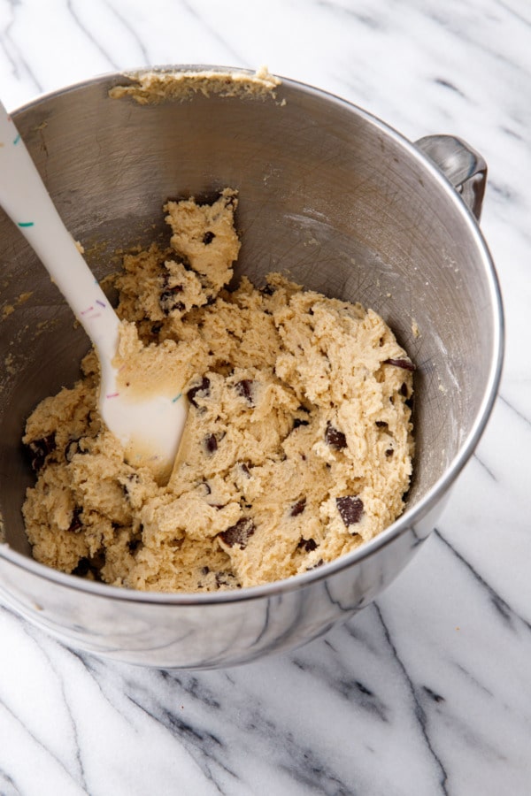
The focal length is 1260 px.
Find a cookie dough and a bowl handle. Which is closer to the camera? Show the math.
Cookie dough: at (242, 432), depth ≈ 58.0 cm
Bowl handle: at (458, 167), depth ≈ 52.0 cm
Depths: 52.0 < 58.0
Closer to the camera: bowl handle
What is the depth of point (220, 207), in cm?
59.4
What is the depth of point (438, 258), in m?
0.535
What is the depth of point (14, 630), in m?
0.571
